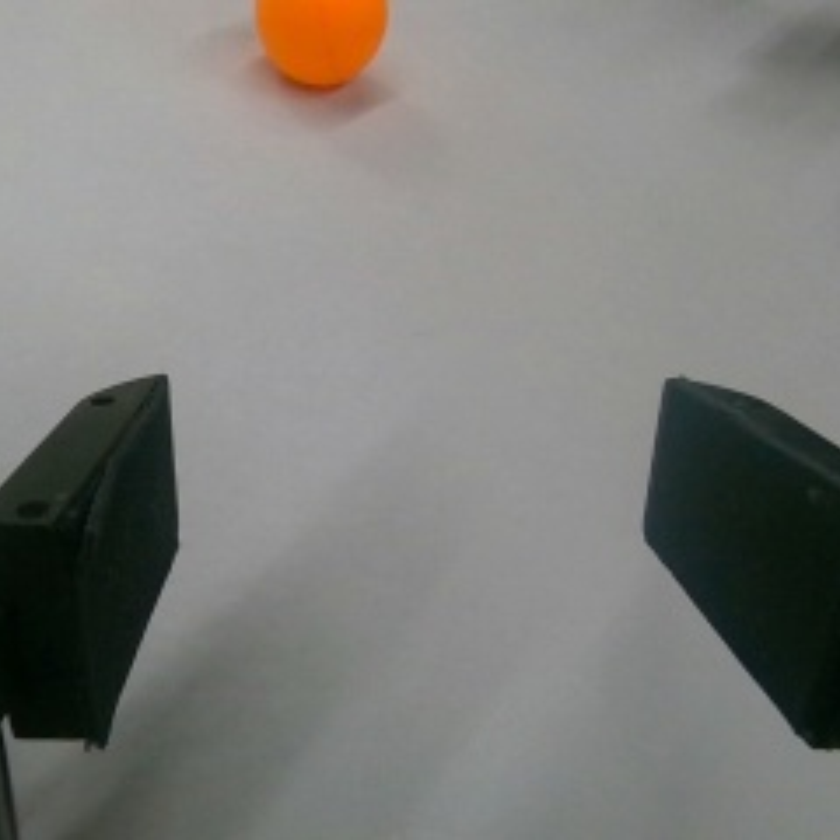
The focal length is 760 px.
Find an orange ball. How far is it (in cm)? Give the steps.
Location: (313, 54)
Endpoints: (264, 43), (379, 43)
Apparent span = 379 − 264 = 115 px
True span ≈ 3.4 cm
Depth = focal length × true span ÷ apparent span = 760 × 3.4 ÷ 115 = 22.5 cm
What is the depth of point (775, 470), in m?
0.080
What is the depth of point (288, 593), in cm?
14.3
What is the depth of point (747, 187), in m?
0.255
